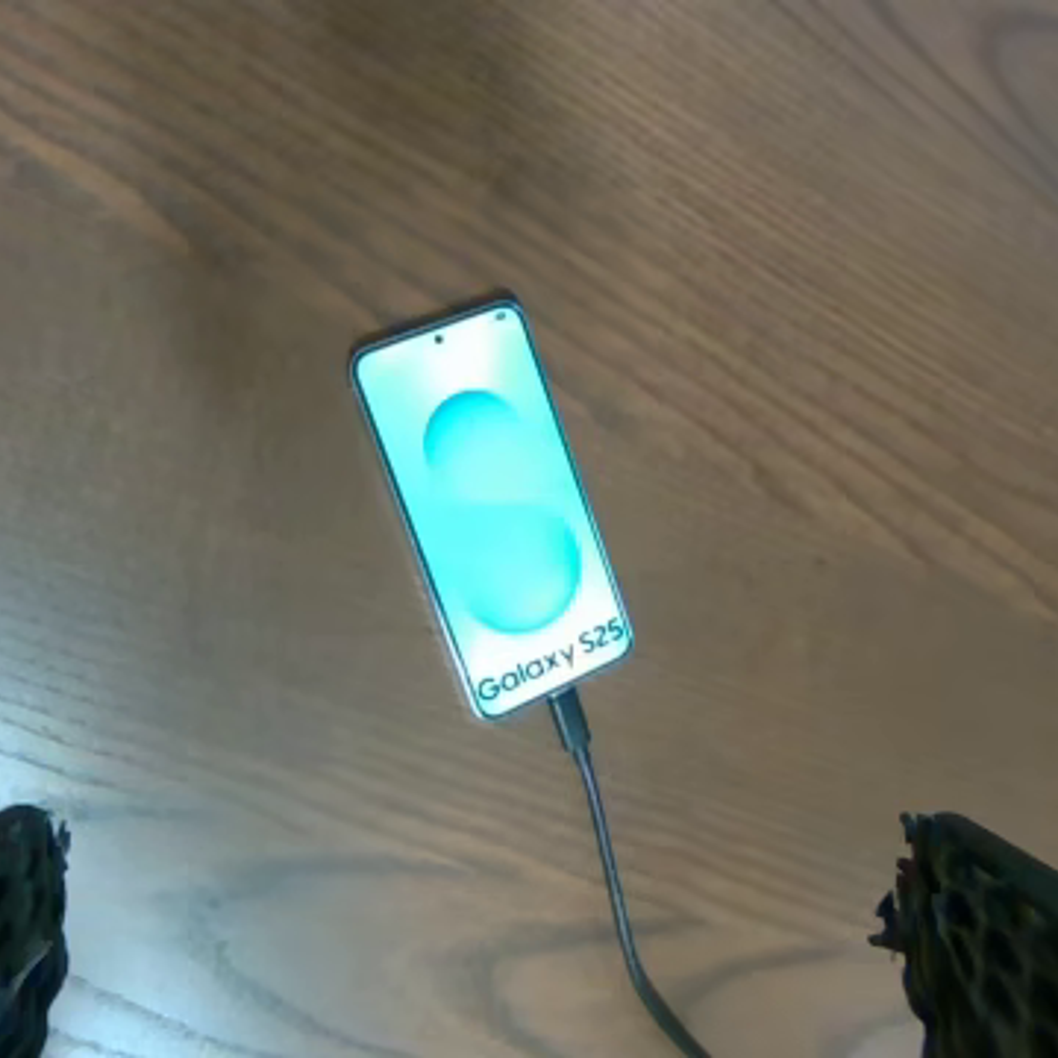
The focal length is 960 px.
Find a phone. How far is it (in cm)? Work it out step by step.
Position in the image: (448, 377)
Edge pixels: (429, 321), (555, 687)
Apparent size = √((555 − 429)² + (687 − 321)²) = 387 px
Real size ≈ 14.6 cm
Depth = focal length × real size ÷ apparent size = 960 × 14.6 ÷ 387 = 36.2 cm
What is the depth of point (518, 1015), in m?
0.38
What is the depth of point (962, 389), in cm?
44.6
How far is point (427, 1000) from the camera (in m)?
0.36
